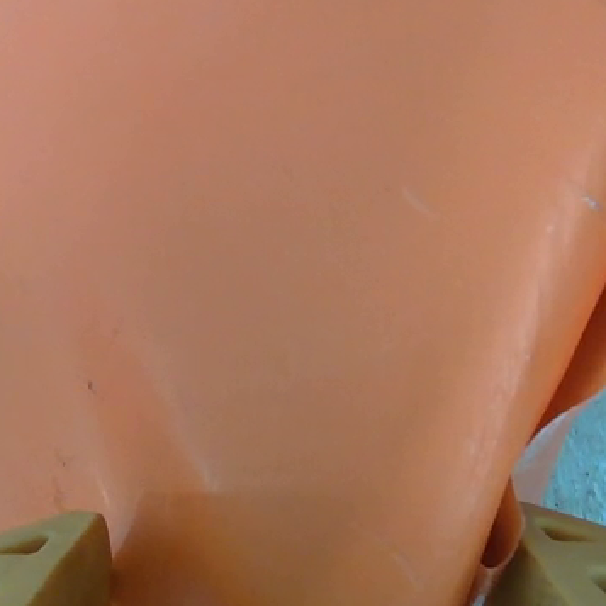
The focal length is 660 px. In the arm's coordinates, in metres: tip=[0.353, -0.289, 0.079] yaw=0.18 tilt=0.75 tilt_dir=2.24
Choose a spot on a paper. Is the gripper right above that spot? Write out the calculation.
Paper: at (257, 230)
Going straight down, the gripper lands at: (289, 534)
Gap right in the image ~ 0.002 m
Gap up in the image ~ 0.040 m
Image right, in the arm's axes = (cos(yaw), sin(yaw)) = (cos(0.18), sin(0.18)) = (0.984, 0.179)
Image up, in the arm's axes = (-sin(yaw), cos(yaw)) = (-0.179, 0.984)
Move = gap right * image right + gap up * image up = 0.002 * (0.984, 0.179) + 0.040 * (-0.179, 0.984) = (-0.005, 0.040) m
Goal = tip + move = (0.353, -0.289) + (-0.005, 0.040) = (0.348, -0.249) m
Distance to move = sqrt((-0.005)**2 + 0.040**2) = 0.040 m
Lined up (within 0.02 m)? 0.040 >= 0.02, so no
